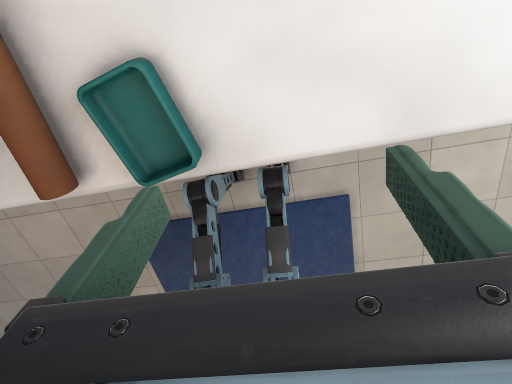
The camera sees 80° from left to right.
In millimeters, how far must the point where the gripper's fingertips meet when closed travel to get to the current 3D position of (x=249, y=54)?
195

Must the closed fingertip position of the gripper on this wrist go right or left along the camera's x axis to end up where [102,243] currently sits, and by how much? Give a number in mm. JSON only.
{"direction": "left", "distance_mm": 66}

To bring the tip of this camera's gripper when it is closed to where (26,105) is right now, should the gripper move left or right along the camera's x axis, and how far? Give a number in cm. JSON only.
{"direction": "left", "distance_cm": 23.7}

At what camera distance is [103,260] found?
0.358 feet

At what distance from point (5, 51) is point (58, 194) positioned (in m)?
0.15

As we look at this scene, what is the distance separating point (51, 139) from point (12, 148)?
3.6cm

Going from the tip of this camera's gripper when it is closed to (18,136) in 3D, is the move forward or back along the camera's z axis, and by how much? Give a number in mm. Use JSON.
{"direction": "forward", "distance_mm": 157}

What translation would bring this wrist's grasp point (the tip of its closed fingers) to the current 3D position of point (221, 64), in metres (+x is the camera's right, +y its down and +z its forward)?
(-0.041, -0.123, 0.150)

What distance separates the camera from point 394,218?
4.853 feet

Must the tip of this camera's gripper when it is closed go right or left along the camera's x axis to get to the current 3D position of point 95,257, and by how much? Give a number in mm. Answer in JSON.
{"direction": "left", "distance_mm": 64}

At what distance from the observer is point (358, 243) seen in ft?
5.15

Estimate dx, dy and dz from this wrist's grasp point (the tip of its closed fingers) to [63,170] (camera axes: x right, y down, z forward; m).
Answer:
(-0.225, -0.021, 0.193)

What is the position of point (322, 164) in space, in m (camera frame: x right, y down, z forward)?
(0.295, -0.122, 1.356)

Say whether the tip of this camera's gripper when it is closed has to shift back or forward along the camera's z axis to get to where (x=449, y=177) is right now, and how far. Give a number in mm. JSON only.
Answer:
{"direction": "back", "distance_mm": 46}

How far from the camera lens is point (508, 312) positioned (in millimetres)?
50

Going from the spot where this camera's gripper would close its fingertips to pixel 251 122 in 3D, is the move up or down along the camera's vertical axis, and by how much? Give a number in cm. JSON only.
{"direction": "up", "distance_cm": 7.2}

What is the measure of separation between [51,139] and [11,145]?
3.5 centimetres

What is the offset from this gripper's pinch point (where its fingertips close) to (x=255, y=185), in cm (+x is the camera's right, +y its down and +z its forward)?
(-0.9, -2.7, 127.7)

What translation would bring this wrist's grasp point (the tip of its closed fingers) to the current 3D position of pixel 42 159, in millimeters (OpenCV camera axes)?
(-235, -31, 174)

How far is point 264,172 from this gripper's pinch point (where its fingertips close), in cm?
73.5
